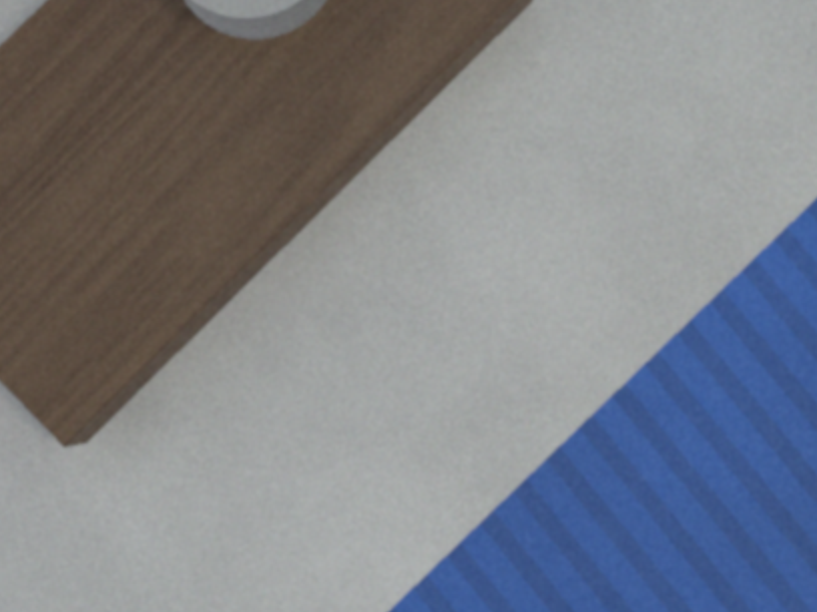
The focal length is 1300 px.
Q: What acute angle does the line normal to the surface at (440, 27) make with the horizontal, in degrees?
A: 90
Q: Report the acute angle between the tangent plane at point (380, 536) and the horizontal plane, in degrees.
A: 0
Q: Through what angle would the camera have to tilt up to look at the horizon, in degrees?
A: 87
